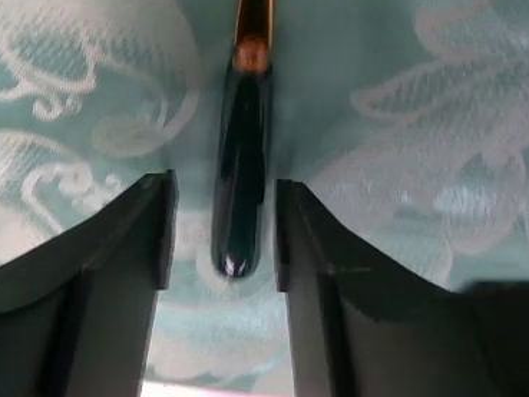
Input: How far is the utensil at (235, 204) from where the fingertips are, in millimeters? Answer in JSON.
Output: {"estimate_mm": 6}
